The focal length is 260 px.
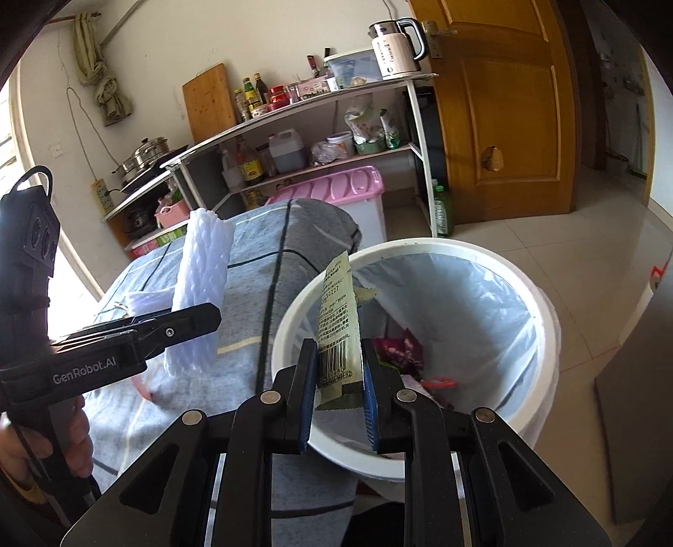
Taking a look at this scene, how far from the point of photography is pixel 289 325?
23.6 cm

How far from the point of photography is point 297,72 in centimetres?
97.4

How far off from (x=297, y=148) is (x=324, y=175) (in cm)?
19.8

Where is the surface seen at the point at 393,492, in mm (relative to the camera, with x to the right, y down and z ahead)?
(48, 171, 157)

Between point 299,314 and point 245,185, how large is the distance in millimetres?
1240

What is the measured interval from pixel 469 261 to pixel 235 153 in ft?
4.222

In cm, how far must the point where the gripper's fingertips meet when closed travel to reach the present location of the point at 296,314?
12.3

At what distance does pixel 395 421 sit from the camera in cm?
7.0

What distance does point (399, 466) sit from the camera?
0.388ft

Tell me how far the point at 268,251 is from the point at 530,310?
328 mm

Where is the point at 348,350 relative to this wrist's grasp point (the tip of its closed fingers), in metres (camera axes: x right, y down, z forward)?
(0.005, -0.008, -0.023)

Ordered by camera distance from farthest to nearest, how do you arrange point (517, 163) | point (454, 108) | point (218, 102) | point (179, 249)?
1. point (218, 102)
2. point (517, 163)
3. point (454, 108)
4. point (179, 249)

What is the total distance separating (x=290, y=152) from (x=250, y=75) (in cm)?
53.0

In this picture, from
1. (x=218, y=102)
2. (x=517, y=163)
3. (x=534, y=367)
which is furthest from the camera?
(x=218, y=102)

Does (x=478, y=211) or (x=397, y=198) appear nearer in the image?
(x=478, y=211)

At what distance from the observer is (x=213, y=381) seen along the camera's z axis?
206 mm

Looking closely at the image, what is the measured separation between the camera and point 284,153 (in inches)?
44.68

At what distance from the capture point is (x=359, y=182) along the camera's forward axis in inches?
39.75

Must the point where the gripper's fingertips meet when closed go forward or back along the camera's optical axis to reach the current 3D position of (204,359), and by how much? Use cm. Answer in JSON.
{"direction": "forward", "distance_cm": 2.2}

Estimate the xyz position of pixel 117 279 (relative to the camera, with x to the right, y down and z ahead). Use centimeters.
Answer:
(-60.7, -1.1, 53.9)

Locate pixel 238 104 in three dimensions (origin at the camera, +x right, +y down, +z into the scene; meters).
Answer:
(-0.506, -0.942, 1.062)

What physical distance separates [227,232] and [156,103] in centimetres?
175.9

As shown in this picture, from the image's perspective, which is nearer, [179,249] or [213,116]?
[179,249]

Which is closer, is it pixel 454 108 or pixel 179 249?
pixel 179 249

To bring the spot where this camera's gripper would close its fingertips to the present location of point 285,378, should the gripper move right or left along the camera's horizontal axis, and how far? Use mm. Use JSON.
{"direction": "left", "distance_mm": 19}

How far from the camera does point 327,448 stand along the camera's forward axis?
139mm

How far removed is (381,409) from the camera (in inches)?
2.87
